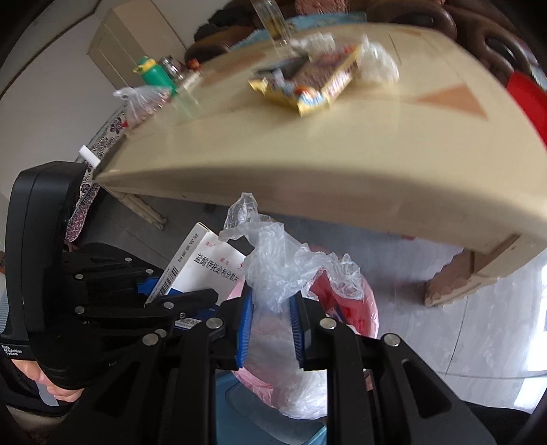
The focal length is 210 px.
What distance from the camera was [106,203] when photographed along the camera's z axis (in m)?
1.595

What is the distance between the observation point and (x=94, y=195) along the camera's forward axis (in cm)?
131.0

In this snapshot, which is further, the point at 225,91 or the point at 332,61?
the point at 225,91

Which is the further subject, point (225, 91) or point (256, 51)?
point (256, 51)

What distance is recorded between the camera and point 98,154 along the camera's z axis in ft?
3.949

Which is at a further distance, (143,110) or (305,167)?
(143,110)

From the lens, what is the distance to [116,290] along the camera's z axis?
0.421ft

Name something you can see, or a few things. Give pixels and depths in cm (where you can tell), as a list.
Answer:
- crumpled clear plastic bag (284,267)
- snack packet (308,82): 19.3 cm
- cream table (342,147): 16.0 cm
- pink bin liner (352,301)
- small bag (140,103): 50.8 cm
- green bottle (154,72): 48.8 cm

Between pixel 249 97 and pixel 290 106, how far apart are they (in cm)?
11.2

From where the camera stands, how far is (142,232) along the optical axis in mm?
1058

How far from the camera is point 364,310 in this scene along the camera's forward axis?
0.900 feet

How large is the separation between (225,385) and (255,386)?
19.0 cm

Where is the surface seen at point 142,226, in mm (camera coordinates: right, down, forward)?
(-772, -30, 1090)

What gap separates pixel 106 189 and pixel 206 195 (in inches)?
22.96

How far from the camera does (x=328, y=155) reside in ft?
0.530

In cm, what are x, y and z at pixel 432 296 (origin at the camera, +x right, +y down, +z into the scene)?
(38.3, 15.5, 37.3)

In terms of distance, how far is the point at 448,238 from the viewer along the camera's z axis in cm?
16.0

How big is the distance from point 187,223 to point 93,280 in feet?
2.811
